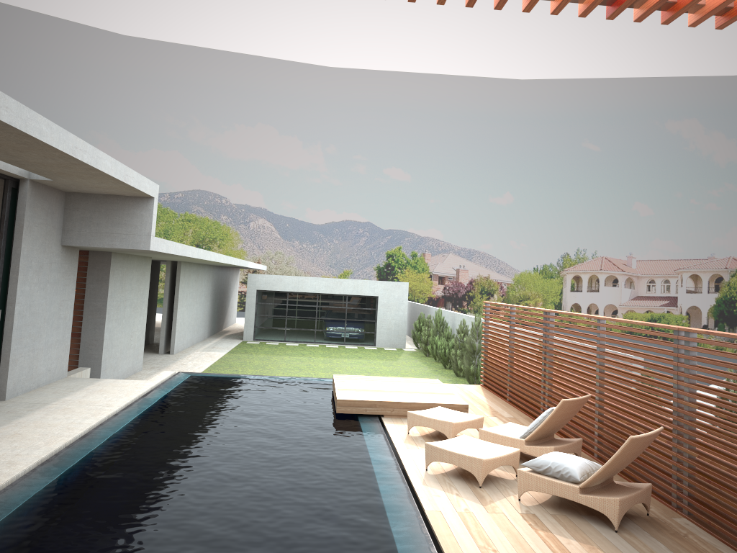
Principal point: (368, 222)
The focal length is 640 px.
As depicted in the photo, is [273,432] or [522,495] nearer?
[522,495]

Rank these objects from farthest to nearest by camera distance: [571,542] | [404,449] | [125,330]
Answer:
[125,330], [404,449], [571,542]

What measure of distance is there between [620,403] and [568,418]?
648 millimetres

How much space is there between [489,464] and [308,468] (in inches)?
74.9

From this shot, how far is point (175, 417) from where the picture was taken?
28.9 ft

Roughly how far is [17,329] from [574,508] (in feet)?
26.5

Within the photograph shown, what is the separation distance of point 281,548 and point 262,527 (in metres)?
0.42

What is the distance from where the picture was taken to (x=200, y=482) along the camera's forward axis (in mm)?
6137

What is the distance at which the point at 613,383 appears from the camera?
24.9 ft

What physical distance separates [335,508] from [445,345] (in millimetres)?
15324

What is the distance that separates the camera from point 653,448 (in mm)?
6617

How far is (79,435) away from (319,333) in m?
19.3

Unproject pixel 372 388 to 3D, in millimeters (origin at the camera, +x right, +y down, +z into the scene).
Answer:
(66, 2769, 10654)

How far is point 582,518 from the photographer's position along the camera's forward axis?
5716 millimetres

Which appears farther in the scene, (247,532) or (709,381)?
(709,381)

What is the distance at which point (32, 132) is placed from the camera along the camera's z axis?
6325 mm

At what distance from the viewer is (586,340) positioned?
8.38 m

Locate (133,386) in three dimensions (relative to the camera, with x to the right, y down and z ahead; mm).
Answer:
(-4054, 2814, 10972)

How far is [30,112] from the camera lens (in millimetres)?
6268

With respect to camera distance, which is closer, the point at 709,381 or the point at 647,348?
the point at 709,381

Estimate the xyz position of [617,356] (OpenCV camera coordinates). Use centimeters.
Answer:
(289, 155, 736)

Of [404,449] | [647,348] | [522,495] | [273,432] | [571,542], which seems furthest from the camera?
[273,432]

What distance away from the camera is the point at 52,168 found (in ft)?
27.6
